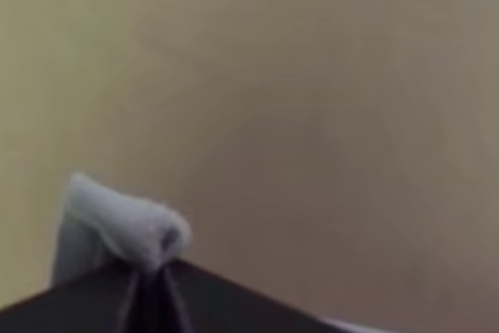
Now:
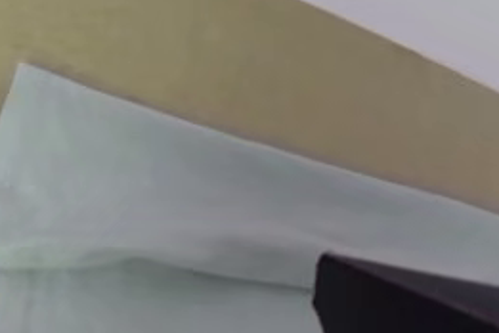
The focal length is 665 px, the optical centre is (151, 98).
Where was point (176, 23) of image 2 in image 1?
[367, 14]
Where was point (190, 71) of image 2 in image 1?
[388, 90]
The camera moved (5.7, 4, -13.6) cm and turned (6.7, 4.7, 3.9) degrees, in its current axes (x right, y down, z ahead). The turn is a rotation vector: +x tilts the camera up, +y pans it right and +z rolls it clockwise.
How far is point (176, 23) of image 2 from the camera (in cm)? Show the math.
In image 1: (367, 14)
Lens distortion: too large to triangulate
Depth: about 44.1 cm
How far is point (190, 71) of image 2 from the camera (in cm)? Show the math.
In image 1: (388, 90)
Lens distortion: too large to triangulate
Depth: about 42.1 cm
